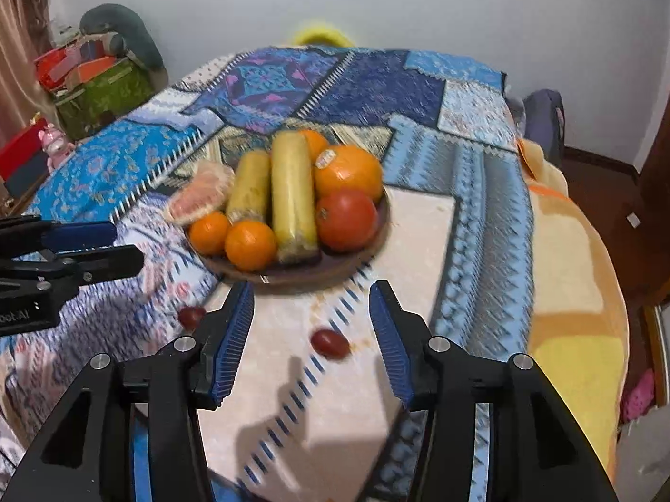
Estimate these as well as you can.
Would you mind estimating how wide the tomato near (345,214) is?
a) 0.024 m b) 0.046 m
b
Tell me how far into the scene the tomato near (345,214) sits, measured from the camera.
a) 0.214 m b) 0.139 m
a
Let me know the depth of the fruit-heaped brown plate.
a) 0.127 m b) 0.215 m c) 0.365 m
b
